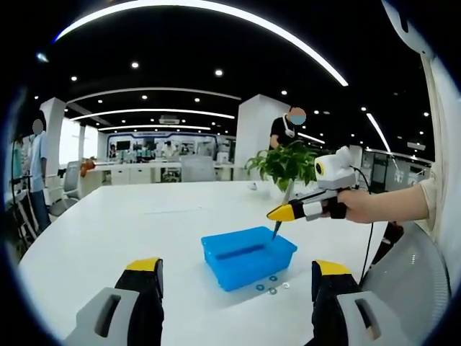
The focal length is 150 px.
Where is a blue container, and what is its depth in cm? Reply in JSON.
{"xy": [245, 256], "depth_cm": 32.5}
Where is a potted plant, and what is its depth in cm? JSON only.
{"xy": [287, 163], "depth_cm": 69.7}
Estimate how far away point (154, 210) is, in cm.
53.9
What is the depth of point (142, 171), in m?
2.232
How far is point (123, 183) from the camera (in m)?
2.085
